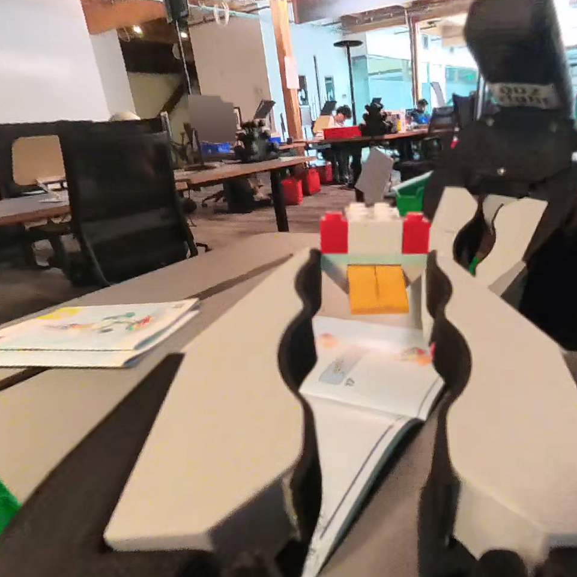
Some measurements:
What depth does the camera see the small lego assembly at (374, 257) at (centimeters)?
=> 14.0
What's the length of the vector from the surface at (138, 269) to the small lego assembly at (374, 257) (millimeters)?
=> 2230
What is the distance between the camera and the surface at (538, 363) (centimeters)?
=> 8.3
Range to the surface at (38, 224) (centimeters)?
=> 224.6
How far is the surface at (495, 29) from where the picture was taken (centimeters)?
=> 22.3
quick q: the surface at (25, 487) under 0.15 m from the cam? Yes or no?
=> No.
